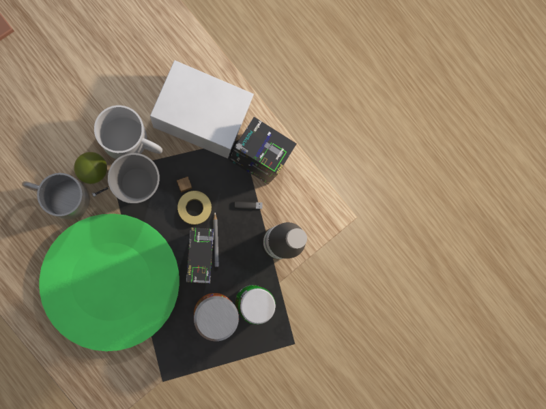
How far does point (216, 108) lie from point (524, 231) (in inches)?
60.13

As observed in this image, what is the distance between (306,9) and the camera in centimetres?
219.7

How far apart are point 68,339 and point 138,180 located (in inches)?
11.96

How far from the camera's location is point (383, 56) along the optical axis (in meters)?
2.217

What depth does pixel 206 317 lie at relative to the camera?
3.407ft

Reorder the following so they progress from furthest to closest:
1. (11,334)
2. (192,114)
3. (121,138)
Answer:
(11,334) > (121,138) > (192,114)

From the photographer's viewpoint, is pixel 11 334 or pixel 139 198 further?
pixel 11 334

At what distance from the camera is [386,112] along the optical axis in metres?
2.200

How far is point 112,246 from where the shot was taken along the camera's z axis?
113.3cm

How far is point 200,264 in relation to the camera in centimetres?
97.2

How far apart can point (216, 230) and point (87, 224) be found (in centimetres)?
23.0

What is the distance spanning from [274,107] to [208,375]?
917mm

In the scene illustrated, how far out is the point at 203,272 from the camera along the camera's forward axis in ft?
3.187

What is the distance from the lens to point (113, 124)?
1153 millimetres

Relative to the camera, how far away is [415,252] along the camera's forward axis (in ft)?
7.112

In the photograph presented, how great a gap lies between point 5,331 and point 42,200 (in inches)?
42.84

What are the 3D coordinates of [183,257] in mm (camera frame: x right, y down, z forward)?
(-163, 97, 1151)

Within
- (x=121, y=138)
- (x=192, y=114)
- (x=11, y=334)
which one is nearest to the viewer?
(x=192, y=114)

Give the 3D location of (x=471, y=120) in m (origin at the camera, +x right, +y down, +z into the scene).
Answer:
(0.706, -0.297, 2.237)

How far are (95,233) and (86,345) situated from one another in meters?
0.196

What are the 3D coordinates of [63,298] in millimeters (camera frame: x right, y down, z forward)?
(-368, 166, 1109)

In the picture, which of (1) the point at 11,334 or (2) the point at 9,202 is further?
(1) the point at 11,334
